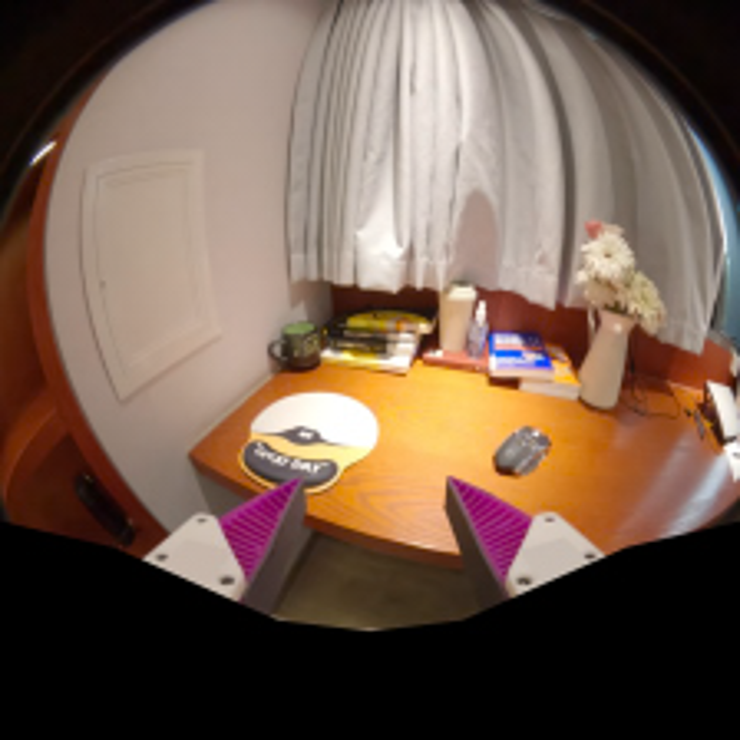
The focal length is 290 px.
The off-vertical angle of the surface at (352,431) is 89°.
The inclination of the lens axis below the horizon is 29°.
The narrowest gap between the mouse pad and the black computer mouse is 7.6 inches.
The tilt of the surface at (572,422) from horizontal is 0°.
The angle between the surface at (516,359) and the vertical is 83°.
